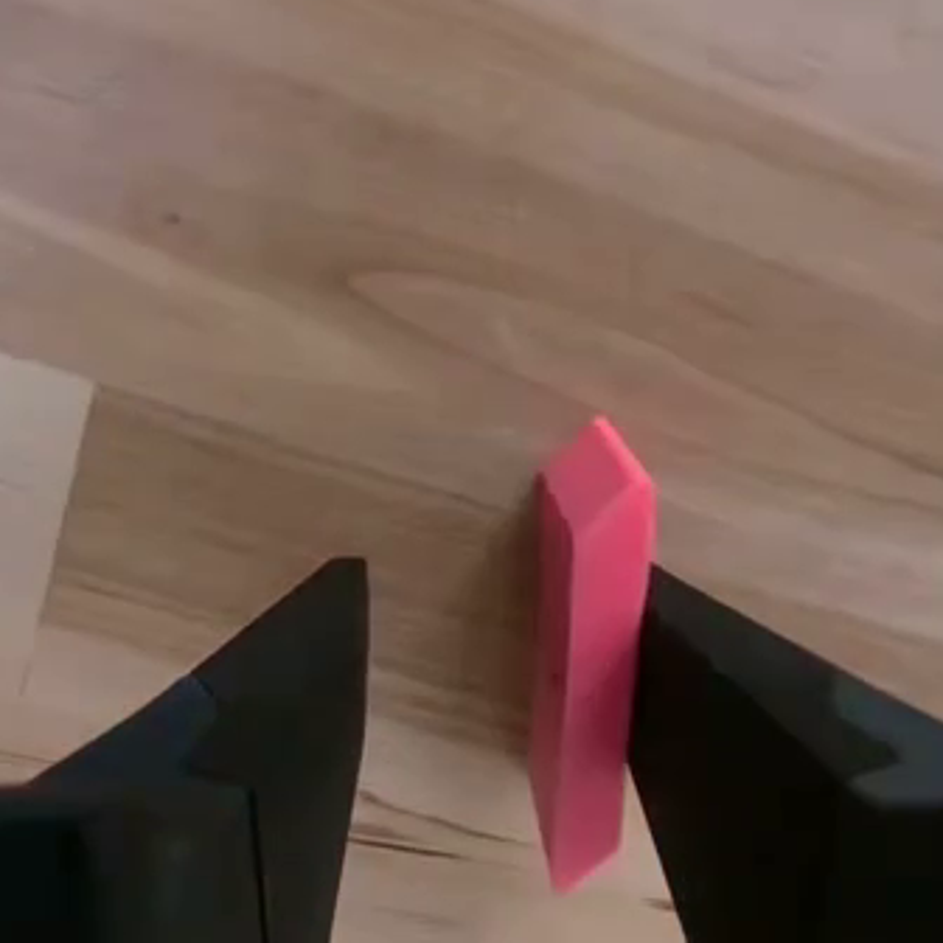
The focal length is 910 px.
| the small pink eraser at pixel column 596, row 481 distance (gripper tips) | 0.9 in. |
